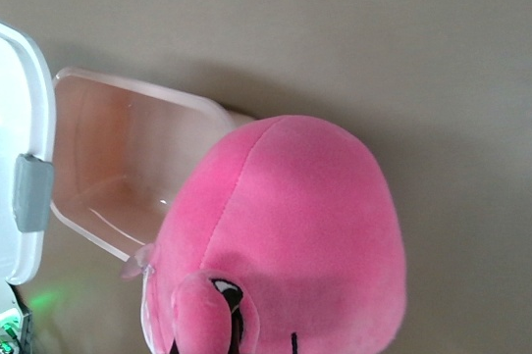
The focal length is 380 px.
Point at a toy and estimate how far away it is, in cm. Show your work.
Location: (283, 218)
Opposite edges: (142, 312), (394, 212)
Apparent size = √((394 − 142)² + (312 − 212)²) = 271 px
Actual size ≈ 13.7 cm
Depth = focal length × actual size ÷ apparent size = 380 × 13.7 ÷ 271 = 19.2 cm
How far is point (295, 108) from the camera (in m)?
0.494
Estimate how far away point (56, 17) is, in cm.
72.0
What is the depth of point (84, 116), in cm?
58.9
